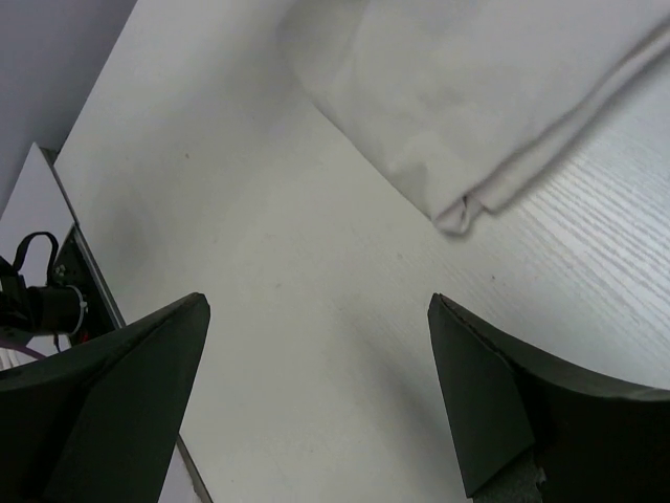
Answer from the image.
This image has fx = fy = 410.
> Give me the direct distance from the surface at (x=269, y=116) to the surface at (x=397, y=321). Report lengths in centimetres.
23.3 cm
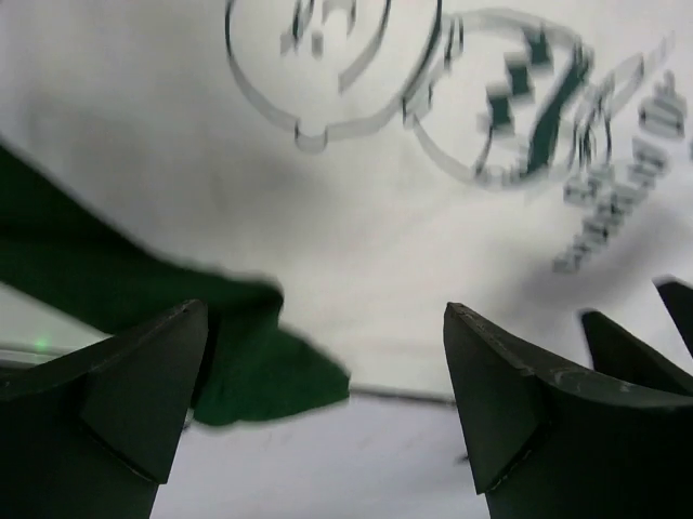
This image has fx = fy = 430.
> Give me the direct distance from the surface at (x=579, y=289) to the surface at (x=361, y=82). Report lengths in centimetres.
26.8 cm
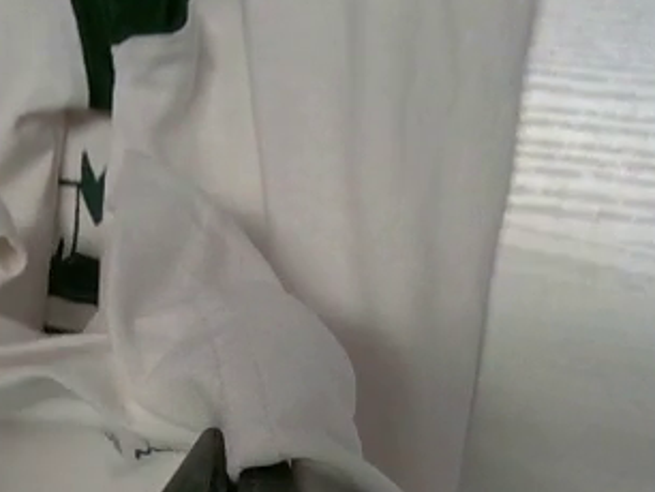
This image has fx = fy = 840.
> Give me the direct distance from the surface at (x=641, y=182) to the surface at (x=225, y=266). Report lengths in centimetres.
11.9 cm
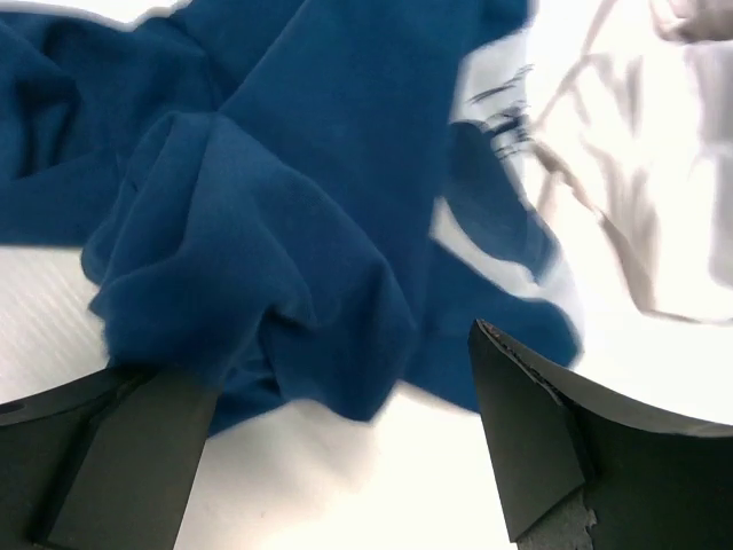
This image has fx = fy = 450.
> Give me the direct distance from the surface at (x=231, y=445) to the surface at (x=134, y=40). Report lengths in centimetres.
18.4 cm
